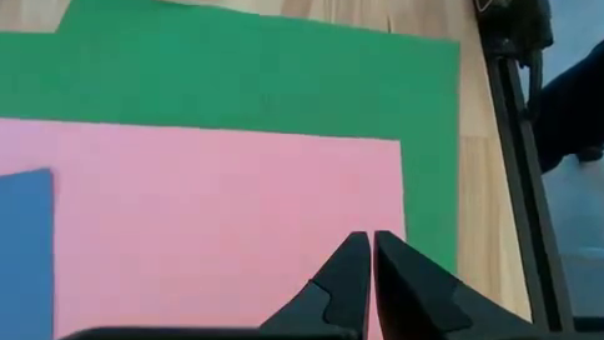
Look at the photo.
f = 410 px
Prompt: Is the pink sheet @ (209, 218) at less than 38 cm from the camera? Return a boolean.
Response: True

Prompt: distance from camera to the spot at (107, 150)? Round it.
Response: 21 cm

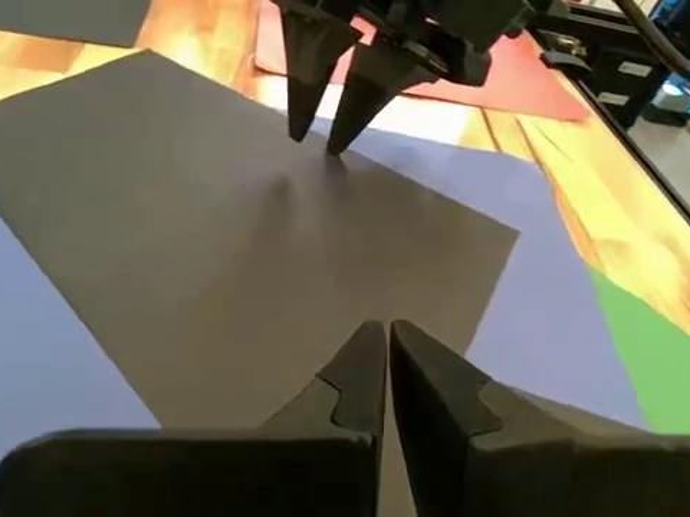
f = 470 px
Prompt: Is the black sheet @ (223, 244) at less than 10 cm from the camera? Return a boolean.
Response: False

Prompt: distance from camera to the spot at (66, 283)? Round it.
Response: 21 cm

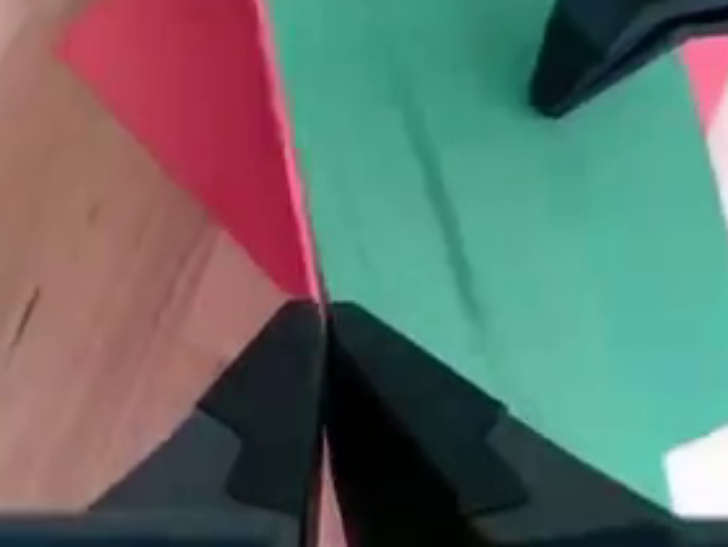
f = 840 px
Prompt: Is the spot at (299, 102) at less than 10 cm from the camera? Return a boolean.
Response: False

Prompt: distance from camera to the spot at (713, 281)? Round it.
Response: 40 cm

